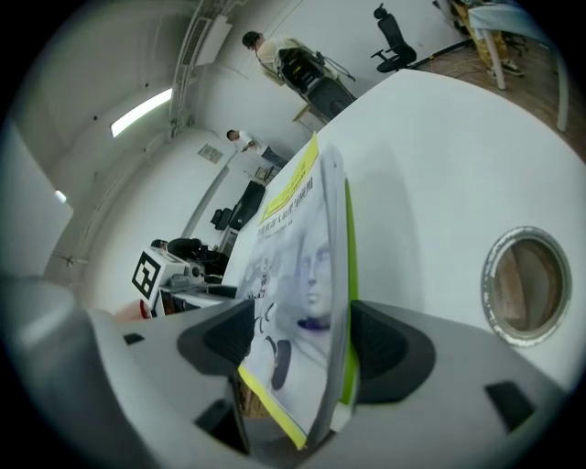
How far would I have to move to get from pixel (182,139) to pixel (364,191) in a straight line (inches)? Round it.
approximately 170 in

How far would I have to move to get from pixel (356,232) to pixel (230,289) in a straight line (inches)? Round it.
approximately 9 in

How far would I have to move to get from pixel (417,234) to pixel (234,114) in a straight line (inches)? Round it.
approximately 158 in

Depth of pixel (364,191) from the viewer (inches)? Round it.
approximately 6 in

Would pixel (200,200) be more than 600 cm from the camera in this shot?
no

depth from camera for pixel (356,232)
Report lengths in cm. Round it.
approximately 14 cm

